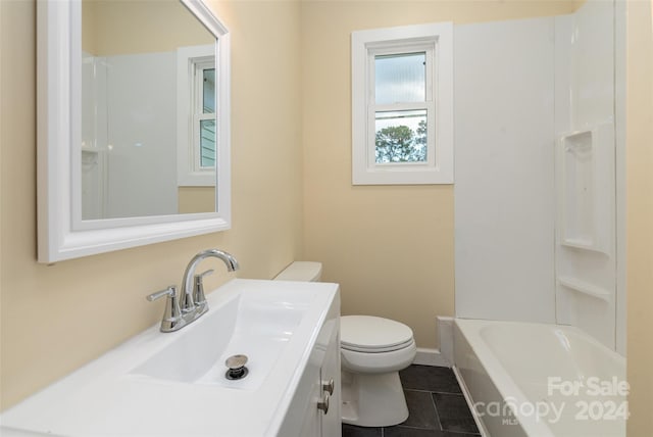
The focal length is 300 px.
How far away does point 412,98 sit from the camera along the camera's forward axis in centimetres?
215

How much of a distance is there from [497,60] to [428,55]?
450 mm

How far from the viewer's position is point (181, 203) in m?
0.90

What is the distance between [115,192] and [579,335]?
243 centimetres

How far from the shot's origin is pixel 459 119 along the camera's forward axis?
2.01 meters

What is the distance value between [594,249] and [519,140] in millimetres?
779

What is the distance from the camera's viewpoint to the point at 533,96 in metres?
1.94

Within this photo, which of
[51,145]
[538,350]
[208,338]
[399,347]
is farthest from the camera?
[538,350]

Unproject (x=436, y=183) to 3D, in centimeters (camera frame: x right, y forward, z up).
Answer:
(75, 204, 24)

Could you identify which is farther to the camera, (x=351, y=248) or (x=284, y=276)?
(x=351, y=248)

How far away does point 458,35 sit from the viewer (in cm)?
201

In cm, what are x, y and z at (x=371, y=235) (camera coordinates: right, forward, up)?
(33, 215, -12)

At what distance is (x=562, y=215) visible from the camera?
1.88 m

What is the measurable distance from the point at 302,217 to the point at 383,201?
60cm

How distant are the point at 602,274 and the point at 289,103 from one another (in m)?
2.09

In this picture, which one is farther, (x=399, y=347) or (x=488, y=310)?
(x=488, y=310)

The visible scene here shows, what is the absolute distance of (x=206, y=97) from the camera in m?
1.02

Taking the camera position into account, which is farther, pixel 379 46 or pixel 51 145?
pixel 379 46

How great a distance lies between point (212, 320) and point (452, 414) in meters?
1.44

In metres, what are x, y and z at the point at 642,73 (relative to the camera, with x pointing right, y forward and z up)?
(0.61, 0.58, 0.28)

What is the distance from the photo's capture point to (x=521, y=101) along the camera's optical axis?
1949 mm

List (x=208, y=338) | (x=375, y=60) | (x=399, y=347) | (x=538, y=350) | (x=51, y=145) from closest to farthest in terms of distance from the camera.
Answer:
(x=51, y=145) < (x=208, y=338) < (x=399, y=347) < (x=538, y=350) < (x=375, y=60)

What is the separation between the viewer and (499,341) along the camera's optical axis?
1870 mm
